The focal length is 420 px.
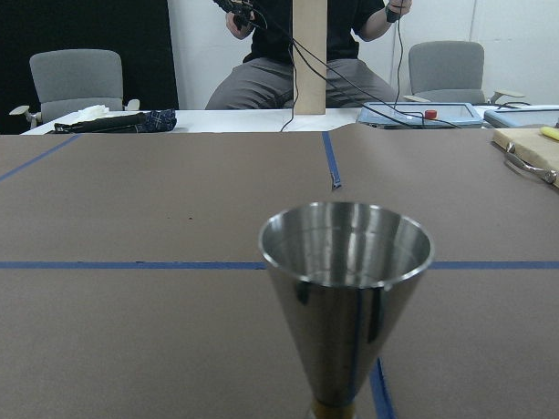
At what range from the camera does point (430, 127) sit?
1.027 metres

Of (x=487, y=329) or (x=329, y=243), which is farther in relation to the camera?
(x=487, y=329)

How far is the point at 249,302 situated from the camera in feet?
0.926

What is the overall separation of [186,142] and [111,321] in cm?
41.8

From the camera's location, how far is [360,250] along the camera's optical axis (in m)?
0.140

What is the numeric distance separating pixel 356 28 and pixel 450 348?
5.279 ft

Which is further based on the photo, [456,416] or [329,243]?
[456,416]

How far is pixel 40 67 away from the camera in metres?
2.146

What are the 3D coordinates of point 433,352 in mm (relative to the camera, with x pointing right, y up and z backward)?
(86, -80, -236)

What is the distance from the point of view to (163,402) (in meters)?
0.211

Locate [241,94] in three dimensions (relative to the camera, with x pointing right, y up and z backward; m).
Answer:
(-0.129, 0.389, -1.434)

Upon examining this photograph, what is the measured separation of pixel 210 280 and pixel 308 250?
0.597 feet

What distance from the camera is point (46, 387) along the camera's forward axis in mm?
222

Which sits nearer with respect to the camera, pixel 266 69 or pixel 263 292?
pixel 263 292

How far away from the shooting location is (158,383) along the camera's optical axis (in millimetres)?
222

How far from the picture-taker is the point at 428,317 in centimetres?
26.4

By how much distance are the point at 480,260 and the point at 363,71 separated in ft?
4.200

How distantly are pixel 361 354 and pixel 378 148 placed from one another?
501 mm

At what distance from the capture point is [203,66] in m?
2.452

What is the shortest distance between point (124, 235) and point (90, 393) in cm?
17.9

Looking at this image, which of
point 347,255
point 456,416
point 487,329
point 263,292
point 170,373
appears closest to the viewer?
point 347,255

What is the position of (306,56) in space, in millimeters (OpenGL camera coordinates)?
(78, 436, -1207)

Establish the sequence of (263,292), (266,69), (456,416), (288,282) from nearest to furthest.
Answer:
(288,282)
(456,416)
(263,292)
(266,69)
